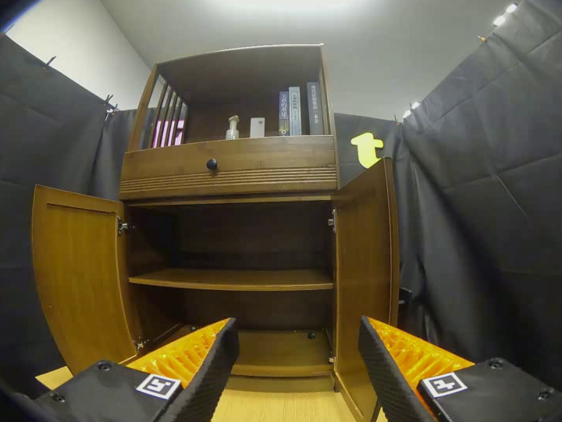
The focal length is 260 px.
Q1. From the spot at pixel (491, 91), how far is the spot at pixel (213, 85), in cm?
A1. about 108.6 cm

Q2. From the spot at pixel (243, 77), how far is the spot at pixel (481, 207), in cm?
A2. about 105.0 cm

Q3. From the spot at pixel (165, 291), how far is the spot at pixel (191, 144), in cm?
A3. about 53.1 cm

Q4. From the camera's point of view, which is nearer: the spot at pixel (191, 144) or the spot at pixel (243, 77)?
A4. the spot at pixel (191, 144)

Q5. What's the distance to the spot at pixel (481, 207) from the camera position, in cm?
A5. about 73.2 cm

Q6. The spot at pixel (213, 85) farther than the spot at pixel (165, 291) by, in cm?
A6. about 11.4 cm

